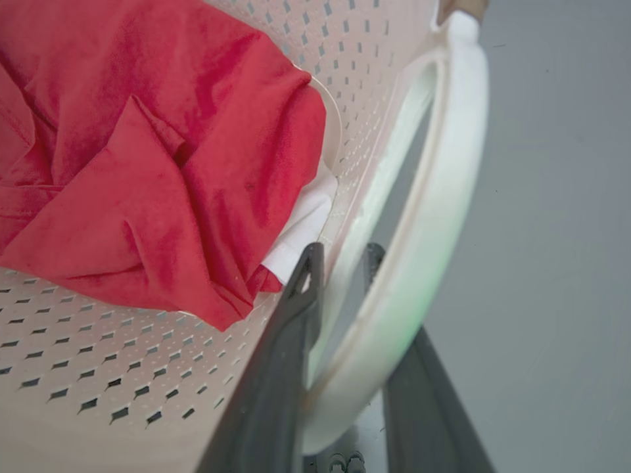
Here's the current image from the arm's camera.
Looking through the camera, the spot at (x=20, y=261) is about 21.1cm away.
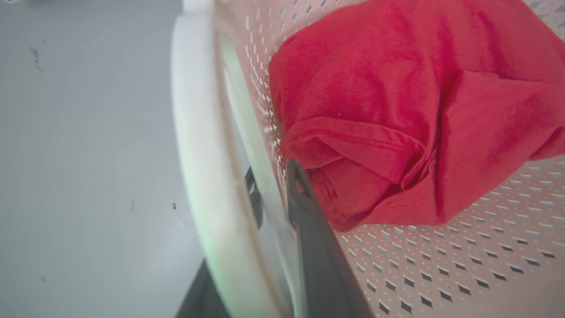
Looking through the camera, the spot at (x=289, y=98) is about 21.6cm away.
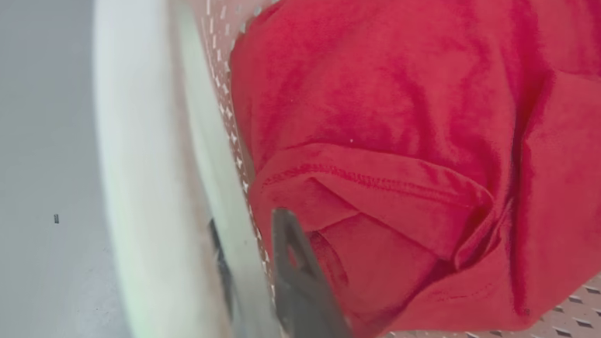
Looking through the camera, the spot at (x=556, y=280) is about 20.5cm away.
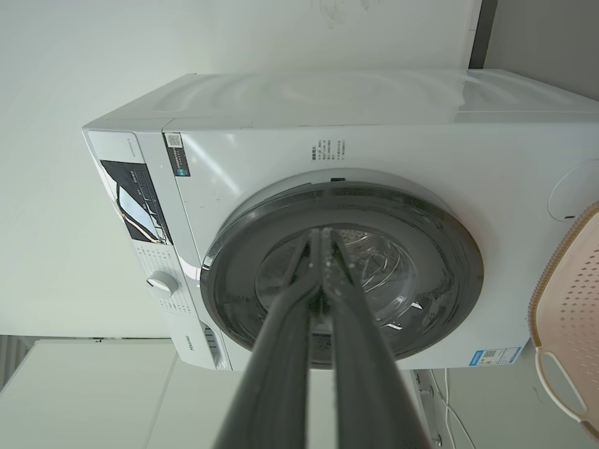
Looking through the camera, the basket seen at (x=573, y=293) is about 48.6cm away.
